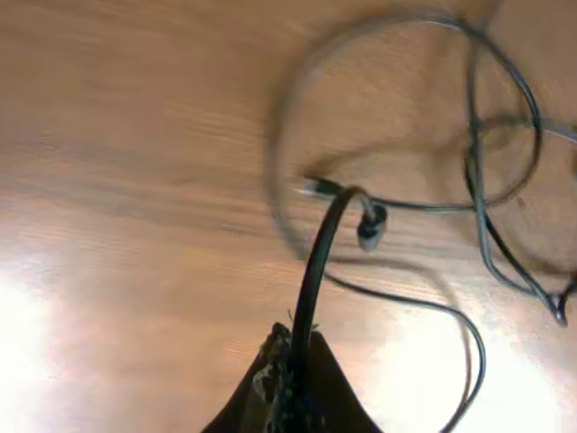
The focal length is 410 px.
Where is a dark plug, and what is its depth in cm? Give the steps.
Location: (373, 222)
Opposite edges: (362, 250), (381, 205)
Apparent size = √((381 - 362)² + (250 - 205)²) = 49 px
Physical size ≈ 2.7 cm
Depth = focal length × physical size / apparent size = 410 × 2.7 / 49 = 22.6 cm
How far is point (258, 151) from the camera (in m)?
0.21
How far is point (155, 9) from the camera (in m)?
0.18
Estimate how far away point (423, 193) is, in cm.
22.2
